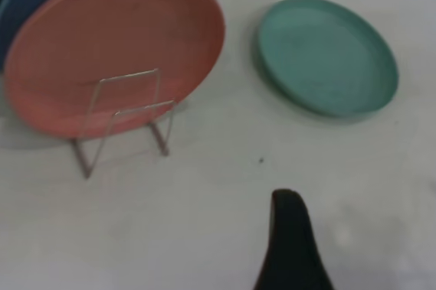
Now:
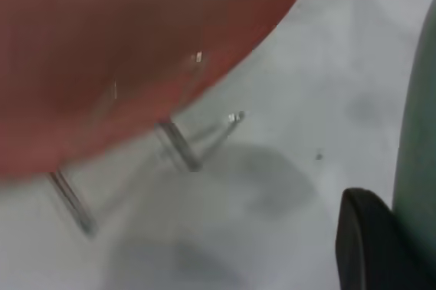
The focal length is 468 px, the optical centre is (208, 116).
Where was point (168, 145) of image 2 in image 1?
[150, 138]
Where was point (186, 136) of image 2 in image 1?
[163, 134]
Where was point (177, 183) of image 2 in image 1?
[151, 160]
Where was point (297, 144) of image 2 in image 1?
[245, 151]
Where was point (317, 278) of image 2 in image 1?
[240, 237]
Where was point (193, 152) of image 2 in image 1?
[166, 144]
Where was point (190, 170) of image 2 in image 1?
[162, 154]
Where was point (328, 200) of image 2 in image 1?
[261, 190]
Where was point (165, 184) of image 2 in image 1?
[142, 160]
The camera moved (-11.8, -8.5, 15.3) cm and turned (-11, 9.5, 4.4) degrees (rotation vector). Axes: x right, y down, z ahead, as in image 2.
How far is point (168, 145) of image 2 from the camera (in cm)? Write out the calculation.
In image 1: (150, 138)
Lens distortion: small
Without the rotation = (150, 138) rotated by (11, -9.5, -4.4) degrees = (66, 54)
Disparity in x = 66 - 168 = -102 px
Pixels from centre = 66 - 208 = -142 px
Depth = (focal length × move right - pixels from centre × move ahead) / disparity = (468 × (-11.8) - (-142) × 15.3) / (-102) = (-5522.4 - (-2172.6)) / (-102) = -3349.8 / (-102) = 32.8 cm
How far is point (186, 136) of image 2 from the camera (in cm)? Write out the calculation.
In image 1: (163, 134)
Lens distortion: small
Without the rotation = (163, 134) rotated by (11, -9.5, -4.4) degrees = (80, 49)
Disparity in x = 80 - 186 = -106 px
Pixels from centre = 80 - 208 = -128 px
Depth = (focal length × move right - pixels from centre × move ahead) / disparity = (468 × (-11.8) - (-128) × 15.3) / (-106) = (-5522.4 - (-1958.4)) / (-106) = -3564 / (-106) = 33.6 cm
